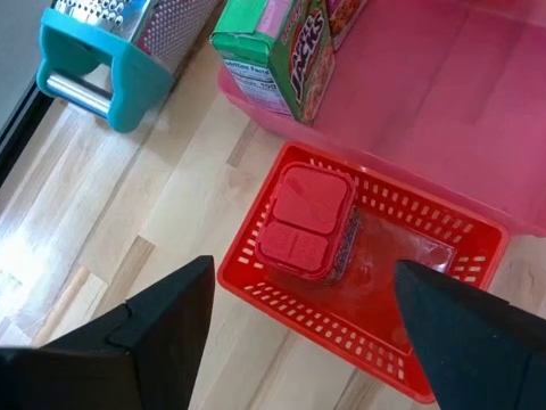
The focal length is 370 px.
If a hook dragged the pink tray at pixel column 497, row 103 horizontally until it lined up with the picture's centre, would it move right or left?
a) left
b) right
a) left

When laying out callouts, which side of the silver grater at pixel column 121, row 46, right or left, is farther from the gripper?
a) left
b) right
a) left

